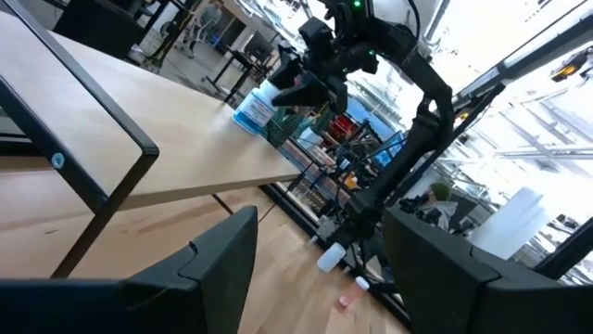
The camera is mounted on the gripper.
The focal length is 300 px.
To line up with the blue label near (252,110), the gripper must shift left.
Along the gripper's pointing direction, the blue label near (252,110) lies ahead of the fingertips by 39.7 cm.
